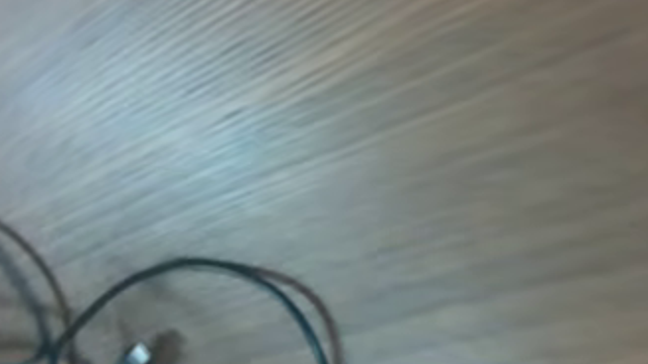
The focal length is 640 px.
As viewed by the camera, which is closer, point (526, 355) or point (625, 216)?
point (625, 216)

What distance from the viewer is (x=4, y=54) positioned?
0.256 metres

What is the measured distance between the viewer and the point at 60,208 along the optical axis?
0.267 metres

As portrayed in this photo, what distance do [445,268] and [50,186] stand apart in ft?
0.533

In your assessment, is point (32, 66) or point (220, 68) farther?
point (32, 66)

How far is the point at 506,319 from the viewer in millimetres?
204

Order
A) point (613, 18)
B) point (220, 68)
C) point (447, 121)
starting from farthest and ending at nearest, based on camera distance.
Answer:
point (220, 68), point (447, 121), point (613, 18)

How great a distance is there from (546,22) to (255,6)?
91 millimetres

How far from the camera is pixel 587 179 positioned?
0.183 m

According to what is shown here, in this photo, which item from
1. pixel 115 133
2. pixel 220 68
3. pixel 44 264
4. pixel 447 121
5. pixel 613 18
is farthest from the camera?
pixel 44 264

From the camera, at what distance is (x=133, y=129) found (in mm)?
242

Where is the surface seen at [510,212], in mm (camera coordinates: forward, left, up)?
(194, -58, -10)

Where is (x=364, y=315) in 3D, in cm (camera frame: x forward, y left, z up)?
(22.5, -1.5, -4.7)

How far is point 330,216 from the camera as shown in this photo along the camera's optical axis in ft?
0.720

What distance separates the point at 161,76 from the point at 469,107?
10.9 centimetres

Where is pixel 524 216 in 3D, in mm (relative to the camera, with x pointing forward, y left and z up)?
(193, -62, -11)

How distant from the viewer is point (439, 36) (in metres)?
0.189

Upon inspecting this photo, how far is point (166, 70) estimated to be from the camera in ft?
0.752

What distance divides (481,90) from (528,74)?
0.014 m

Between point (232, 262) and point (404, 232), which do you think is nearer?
point (404, 232)

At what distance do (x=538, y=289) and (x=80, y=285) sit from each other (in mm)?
186

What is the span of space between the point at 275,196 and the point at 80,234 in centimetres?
9.3

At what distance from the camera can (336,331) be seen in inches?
9.09
